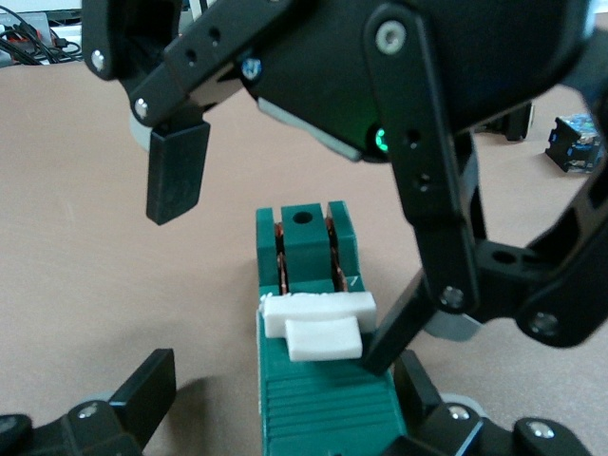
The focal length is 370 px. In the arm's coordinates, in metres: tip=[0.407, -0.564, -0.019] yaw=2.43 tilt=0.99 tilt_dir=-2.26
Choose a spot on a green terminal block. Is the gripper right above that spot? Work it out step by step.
Green terminal block: pixel (321, 408)
Where the gripper would land: (283, 371)
Offset right in the image ≈ 0.016 m
Offset up in the image ≈ -0.036 m
Image right, in the arm's axes = (cos(yaw), sin(yaw)) = (cos(2.43), sin(2.43)) = (-0.757, 0.653)
Image up, in the arm's axes = (-sin(yaw), cos(yaw)) = (-0.653, -0.757)
Move = offset right · image right + offset up · image up = 0.016 · (-0.757, 0.653) + (-0.036) · (-0.653, -0.757) = (0.011, 0.038) m
Goal = tip + move = (0.407, -0.564) + (0.011, 0.038) = (0.418, -0.526) m
Distance to move = √(0.011² + 0.038²) = 0.040 m
Lined up (within 0.02 m)? 0.040 ≥ 0.02, so no
